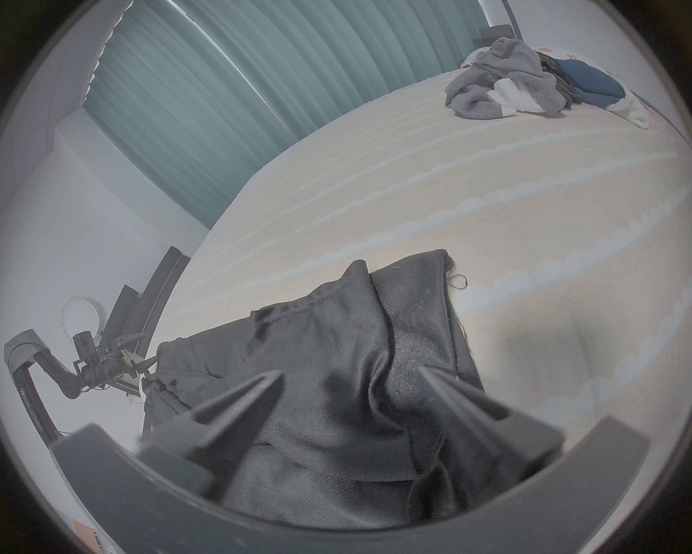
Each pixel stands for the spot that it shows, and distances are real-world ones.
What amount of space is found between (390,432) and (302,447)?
0.056 m

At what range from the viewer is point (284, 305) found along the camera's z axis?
0.173 m

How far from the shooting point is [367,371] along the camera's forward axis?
104mm

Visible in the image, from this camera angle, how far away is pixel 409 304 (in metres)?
0.110

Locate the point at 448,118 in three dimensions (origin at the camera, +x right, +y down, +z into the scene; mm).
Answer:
(179, -277, 240)

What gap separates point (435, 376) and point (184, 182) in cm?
258.0

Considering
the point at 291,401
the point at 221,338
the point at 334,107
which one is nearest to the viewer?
the point at 291,401

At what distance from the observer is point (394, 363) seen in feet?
0.331

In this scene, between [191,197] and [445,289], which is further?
[191,197]

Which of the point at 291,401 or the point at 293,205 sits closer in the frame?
the point at 291,401

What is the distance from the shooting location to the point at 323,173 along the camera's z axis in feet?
1.148

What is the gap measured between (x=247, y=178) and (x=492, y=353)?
2.017 m

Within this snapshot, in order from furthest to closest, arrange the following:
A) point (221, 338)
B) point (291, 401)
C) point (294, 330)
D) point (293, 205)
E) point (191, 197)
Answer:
1. point (191, 197)
2. point (293, 205)
3. point (221, 338)
4. point (294, 330)
5. point (291, 401)

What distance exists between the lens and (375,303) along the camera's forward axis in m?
0.123

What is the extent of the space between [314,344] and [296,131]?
156.0cm

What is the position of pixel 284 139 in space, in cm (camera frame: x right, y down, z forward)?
(-48.0, -107.4, 120.9)

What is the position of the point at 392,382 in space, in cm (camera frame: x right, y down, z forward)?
(2.6, 5.9, 9.5)

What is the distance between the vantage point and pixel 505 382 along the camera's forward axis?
0.069 m

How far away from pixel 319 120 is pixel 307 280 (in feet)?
4.727

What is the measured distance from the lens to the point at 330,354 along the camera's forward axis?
0.124 m

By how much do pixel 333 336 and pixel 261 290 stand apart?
0.138 m

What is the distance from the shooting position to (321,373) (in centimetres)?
11.9

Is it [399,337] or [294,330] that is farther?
[294,330]
